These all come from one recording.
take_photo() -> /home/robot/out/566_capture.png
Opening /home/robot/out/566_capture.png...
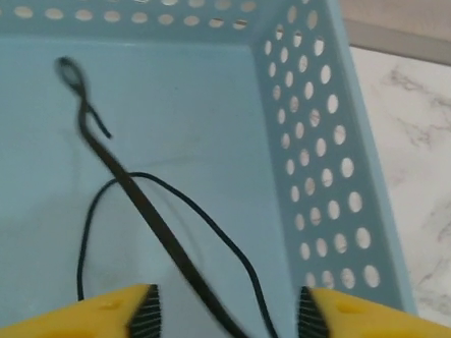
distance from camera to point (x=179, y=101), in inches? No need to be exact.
9 inches

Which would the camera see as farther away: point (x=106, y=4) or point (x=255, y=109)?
Point (x=255, y=109)

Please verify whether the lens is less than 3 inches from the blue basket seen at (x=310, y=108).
Nope

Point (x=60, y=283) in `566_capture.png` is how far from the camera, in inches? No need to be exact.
7 inches

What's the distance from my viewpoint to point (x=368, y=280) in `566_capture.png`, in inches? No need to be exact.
6 inches

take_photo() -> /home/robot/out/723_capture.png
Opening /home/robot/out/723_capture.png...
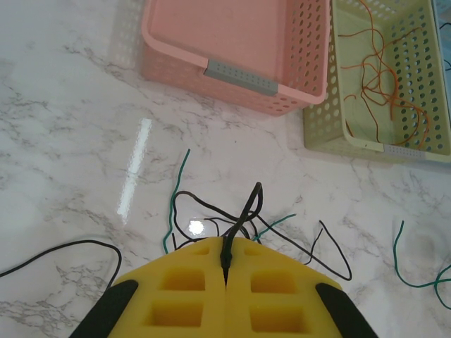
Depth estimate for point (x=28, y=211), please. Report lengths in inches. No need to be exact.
10 inches

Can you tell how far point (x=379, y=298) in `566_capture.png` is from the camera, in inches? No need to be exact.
6 inches

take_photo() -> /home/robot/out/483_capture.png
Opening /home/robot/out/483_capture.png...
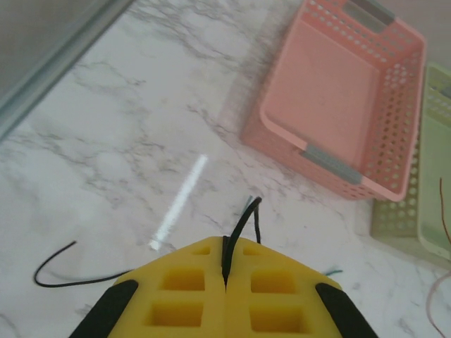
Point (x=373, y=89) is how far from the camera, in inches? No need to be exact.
19 inches

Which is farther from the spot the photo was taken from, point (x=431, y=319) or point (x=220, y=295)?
Point (x=431, y=319)

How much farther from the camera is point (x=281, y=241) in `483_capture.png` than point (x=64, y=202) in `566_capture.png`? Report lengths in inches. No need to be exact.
6 inches

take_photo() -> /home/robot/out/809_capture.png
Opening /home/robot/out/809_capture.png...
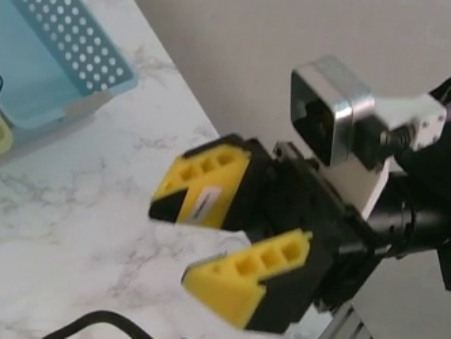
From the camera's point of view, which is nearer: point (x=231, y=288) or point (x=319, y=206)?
Point (x=231, y=288)

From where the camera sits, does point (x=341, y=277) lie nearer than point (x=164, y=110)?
Yep

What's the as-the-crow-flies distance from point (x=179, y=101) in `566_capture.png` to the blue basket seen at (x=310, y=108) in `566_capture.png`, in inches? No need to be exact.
3 inches

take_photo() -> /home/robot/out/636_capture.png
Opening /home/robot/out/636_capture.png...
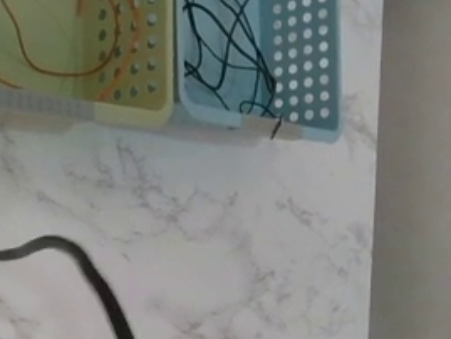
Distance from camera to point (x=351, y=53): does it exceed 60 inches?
Nope

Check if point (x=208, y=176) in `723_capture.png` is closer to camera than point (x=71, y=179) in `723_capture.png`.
Nope

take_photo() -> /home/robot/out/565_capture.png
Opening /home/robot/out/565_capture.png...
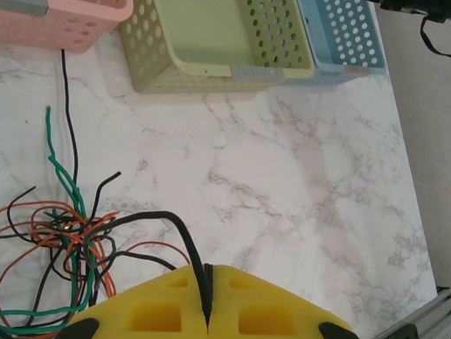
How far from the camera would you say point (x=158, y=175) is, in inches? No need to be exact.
13 inches

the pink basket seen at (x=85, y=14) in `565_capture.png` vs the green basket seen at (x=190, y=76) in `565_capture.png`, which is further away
The green basket

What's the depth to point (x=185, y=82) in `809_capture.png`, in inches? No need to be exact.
34 inches

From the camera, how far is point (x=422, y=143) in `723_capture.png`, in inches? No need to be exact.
17 inches

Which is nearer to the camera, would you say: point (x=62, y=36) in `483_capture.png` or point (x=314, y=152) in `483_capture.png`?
Point (x=314, y=152) in `483_capture.png`

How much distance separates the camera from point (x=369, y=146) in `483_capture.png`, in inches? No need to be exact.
17 inches

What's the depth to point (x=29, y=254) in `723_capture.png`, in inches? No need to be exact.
10 inches

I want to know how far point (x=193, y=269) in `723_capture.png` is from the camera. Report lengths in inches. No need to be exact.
3 inches

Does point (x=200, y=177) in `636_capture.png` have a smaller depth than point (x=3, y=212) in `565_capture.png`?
Nope

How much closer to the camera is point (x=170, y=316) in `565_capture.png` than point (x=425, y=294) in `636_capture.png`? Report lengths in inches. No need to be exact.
29 inches

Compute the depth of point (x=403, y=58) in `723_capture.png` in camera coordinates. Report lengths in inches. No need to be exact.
19 inches

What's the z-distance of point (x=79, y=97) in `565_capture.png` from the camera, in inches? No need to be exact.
12 inches

